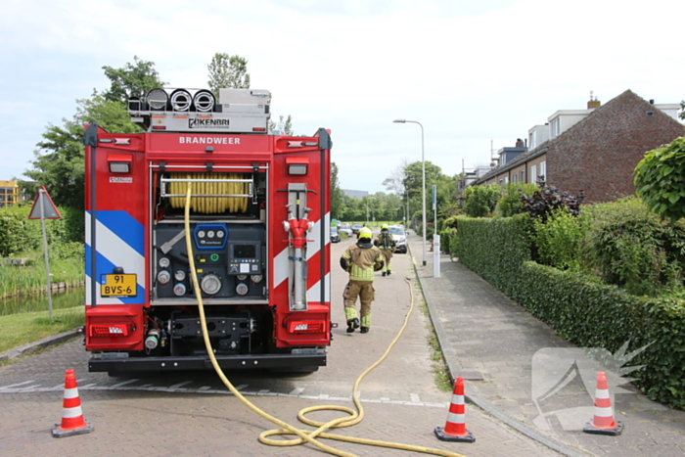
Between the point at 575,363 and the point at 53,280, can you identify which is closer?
the point at 575,363

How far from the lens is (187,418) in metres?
5.51

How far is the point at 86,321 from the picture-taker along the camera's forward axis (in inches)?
232

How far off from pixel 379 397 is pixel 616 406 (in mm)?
2487

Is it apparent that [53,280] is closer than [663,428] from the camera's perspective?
No

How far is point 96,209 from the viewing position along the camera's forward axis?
5902 mm

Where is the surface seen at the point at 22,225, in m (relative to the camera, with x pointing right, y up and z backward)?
(-15.12, 0.14, -27.28)

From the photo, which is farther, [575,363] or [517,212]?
[517,212]

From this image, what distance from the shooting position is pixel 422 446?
15.8 feet

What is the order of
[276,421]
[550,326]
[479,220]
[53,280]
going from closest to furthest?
[276,421], [550,326], [479,220], [53,280]

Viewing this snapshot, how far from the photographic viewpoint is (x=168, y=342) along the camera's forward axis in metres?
6.36

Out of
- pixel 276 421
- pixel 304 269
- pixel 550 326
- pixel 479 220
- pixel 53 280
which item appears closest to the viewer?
pixel 276 421

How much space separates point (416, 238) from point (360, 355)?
57.5 metres

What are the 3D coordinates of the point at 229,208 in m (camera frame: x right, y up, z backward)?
(-1.23, 0.21, -6.28)

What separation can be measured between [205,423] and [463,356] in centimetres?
436

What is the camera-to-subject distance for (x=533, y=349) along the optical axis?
8.66 metres

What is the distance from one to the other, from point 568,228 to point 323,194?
6.08 m

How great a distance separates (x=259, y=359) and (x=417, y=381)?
7.85 ft

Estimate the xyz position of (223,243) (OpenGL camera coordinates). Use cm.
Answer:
(-126, -16, -610)

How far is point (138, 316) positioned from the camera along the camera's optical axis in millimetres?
5980

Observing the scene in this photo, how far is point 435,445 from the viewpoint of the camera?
193 inches

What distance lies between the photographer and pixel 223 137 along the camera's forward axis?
240 inches

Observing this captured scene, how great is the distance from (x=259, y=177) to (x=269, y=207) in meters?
0.39
